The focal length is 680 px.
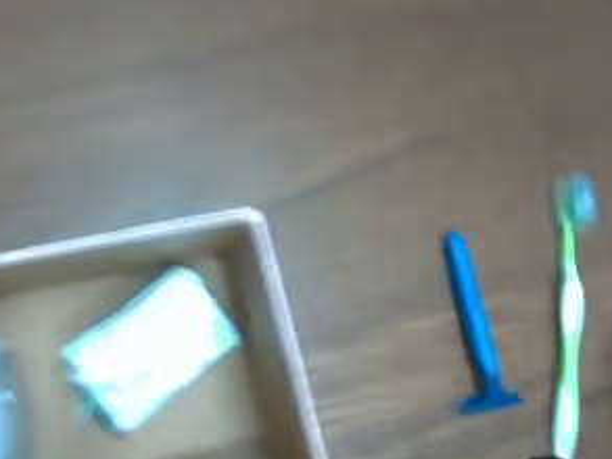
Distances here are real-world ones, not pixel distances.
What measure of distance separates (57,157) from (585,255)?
364mm

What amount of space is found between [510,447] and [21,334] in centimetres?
31.3

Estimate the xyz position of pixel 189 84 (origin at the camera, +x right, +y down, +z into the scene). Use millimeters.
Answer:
(-79, -98, 453)

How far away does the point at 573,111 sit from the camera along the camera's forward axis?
53.4cm

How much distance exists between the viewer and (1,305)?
0.380 metres

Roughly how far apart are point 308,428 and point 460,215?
0.221 metres

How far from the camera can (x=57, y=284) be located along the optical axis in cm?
38.0

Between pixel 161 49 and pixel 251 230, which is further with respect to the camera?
pixel 161 49

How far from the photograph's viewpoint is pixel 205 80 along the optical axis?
1.502 feet

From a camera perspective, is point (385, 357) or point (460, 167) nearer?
point (385, 357)

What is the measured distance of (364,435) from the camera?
428 mm

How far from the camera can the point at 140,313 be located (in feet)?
1.237

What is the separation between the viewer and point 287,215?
450 mm

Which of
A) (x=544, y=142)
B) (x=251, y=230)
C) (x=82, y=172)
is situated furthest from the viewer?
(x=544, y=142)

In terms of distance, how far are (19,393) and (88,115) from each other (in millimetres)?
181

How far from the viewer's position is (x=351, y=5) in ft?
1.658

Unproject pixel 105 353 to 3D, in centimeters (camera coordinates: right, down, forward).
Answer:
(-11.2, 7.0, 36.5)

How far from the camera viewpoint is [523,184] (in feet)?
1.660

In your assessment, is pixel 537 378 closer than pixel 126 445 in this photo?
No

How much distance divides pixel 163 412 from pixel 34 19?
0.890 feet

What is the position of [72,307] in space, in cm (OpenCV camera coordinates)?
(-14.1, 4.7, 39.3)

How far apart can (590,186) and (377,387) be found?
217 mm

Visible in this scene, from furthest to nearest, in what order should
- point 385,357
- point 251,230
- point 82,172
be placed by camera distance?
point 385,357 → point 82,172 → point 251,230
